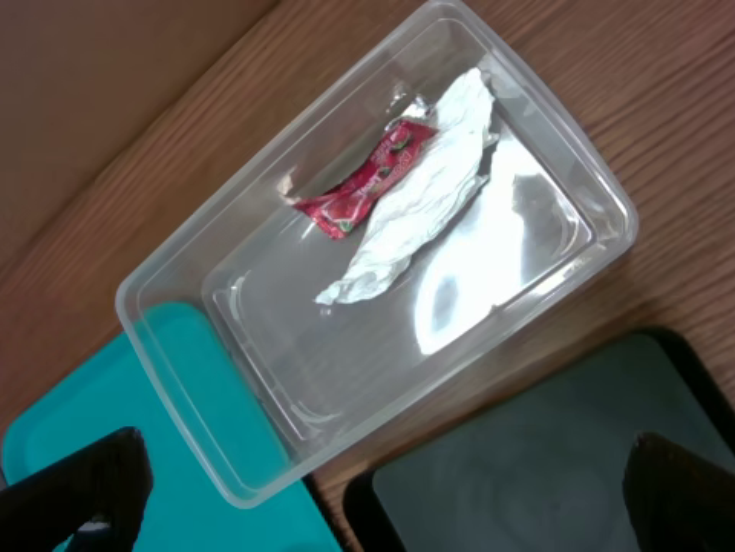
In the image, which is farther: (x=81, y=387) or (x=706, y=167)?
(x=81, y=387)

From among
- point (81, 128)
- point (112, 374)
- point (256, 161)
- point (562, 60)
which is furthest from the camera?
point (112, 374)

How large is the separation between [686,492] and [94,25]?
1.484 ft

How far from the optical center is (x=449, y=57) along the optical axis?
0.35 metres

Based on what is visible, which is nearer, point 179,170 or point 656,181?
point 656,181

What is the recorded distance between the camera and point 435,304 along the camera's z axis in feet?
1.29

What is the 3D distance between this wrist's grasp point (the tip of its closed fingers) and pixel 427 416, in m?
0.32

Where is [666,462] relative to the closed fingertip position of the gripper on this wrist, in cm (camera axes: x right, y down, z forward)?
(4.7, -0.4, -1.5)

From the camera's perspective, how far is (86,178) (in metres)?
0.51

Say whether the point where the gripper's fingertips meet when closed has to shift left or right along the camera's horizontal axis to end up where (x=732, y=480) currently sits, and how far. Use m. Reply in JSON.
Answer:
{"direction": "right", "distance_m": 0.050}

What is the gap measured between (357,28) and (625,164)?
24.6 centimetres

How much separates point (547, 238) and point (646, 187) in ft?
0.25

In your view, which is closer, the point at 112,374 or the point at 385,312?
the point at 385,312

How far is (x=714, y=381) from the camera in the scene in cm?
33.3

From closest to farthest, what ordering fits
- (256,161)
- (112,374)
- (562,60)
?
(256,161), (562,60), (112,374)

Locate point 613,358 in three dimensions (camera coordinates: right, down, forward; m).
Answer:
(0.177, 0.059, 0.350)

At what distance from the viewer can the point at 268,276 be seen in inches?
17.39

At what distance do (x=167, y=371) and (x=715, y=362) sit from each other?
1.273ft

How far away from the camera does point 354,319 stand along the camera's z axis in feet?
1.37

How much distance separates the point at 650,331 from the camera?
1.130 feet

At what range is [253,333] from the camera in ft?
1.47

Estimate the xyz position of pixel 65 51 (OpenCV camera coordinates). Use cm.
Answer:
(-22.9, -17.1, 38.1)

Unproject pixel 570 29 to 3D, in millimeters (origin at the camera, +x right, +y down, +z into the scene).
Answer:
(153, -185, 367)

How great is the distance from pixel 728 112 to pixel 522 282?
18.2cm

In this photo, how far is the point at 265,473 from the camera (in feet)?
1.45

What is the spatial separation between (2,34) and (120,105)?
113 millimetres

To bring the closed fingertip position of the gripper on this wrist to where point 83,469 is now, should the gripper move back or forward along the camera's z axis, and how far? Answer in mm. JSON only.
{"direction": "back", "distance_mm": 17}
